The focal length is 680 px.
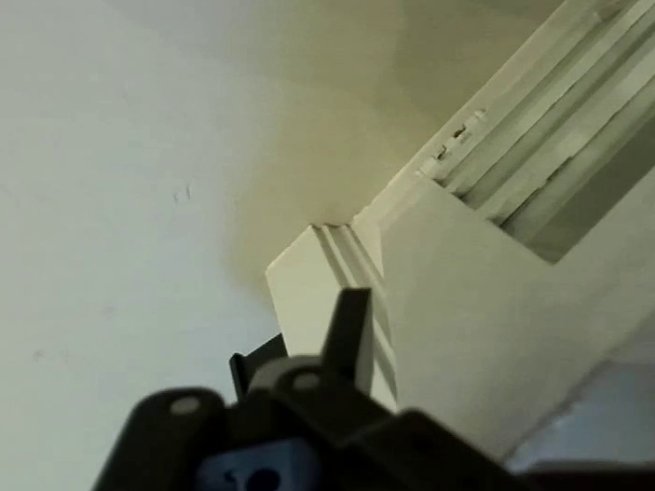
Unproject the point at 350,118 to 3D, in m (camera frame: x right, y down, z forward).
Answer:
(0.021, -0.112, 0.601)

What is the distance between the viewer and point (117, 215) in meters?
0.604

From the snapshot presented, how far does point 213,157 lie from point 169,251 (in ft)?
0.308

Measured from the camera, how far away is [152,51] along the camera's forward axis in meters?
0.550

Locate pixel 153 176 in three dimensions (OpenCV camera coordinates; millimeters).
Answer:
(-142, -58, 594)

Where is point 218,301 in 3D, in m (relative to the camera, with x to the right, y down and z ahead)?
(-0.099, 0.051, 0.660)

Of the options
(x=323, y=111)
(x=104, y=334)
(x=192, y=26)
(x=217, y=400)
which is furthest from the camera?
(x=104, y=334)

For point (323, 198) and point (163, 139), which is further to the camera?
point (323, 198)

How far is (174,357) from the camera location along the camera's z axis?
676mm

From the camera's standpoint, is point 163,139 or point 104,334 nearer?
point 163,139

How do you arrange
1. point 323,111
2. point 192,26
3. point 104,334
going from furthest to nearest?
point 104,334
point 323,111
point 192,26

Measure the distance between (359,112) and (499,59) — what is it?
139mm

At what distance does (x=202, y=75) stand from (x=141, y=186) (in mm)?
107

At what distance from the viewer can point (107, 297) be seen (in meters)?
0.635

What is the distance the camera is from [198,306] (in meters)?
0.658

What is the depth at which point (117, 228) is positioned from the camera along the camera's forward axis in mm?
609

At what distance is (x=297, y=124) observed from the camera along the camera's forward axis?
1.954ft

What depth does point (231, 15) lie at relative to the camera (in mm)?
548

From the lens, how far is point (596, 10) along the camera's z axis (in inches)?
21.66

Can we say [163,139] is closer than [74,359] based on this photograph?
Yes

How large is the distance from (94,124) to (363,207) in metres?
0.235

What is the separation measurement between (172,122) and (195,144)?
2.5 centimetres

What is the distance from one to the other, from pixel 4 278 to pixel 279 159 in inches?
9.58
